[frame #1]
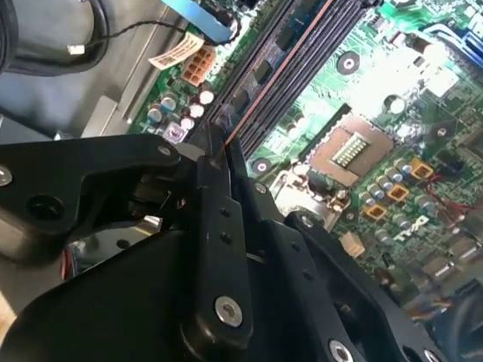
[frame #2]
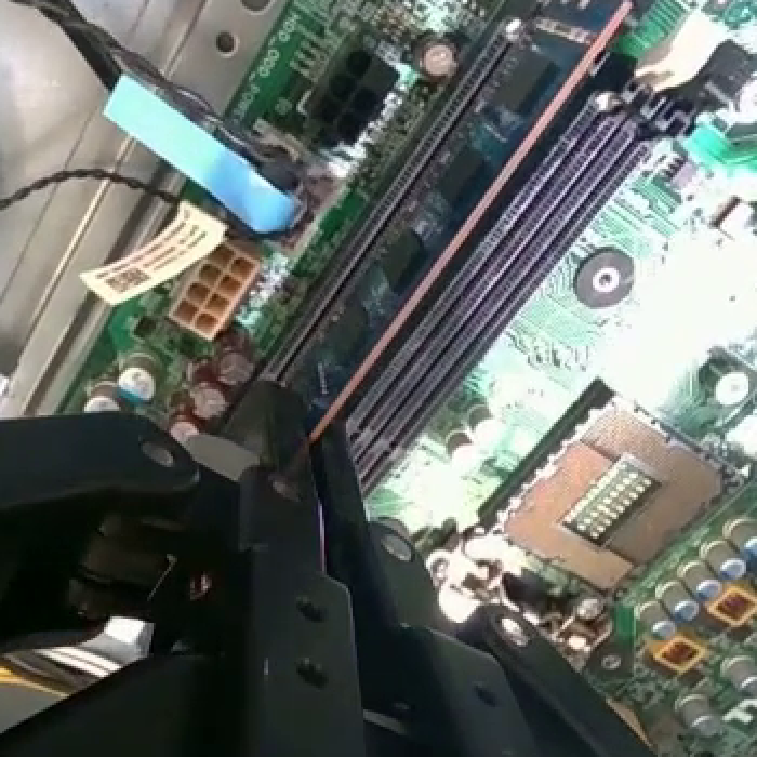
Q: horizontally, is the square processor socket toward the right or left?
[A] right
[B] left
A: A
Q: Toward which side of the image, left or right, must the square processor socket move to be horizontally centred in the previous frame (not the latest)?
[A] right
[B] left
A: B
